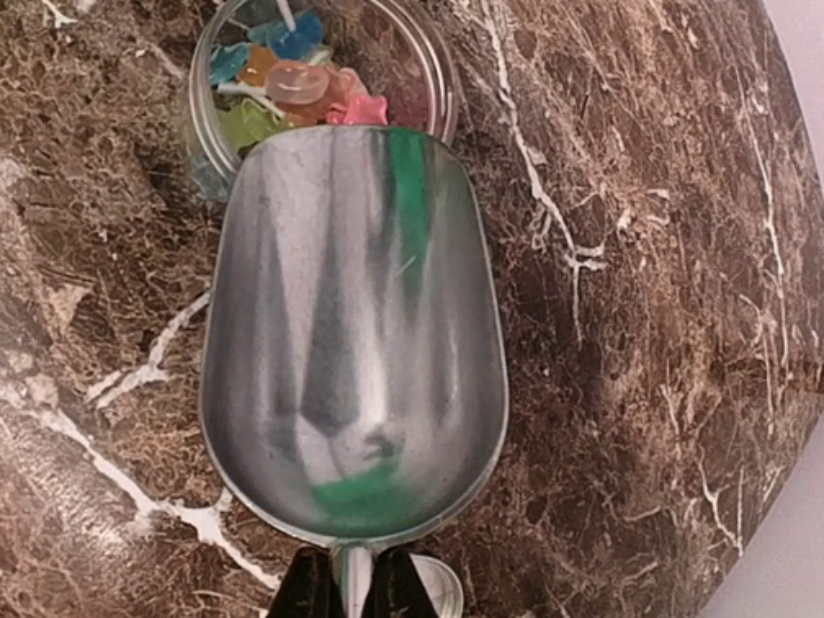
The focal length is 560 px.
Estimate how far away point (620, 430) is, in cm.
30.4
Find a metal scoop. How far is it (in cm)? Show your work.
Pixel: (353, 399)
Edges: (201, 401), (507, 401)
Size in the image = 507 - 201 = 306 px
Actual size ≈ 6.1 cm
Distance = focal length * actual size / size in the image = 560 * 6.1 / 306 = 11.2 cm
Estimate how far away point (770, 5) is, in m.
0.378
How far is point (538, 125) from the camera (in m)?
0.263
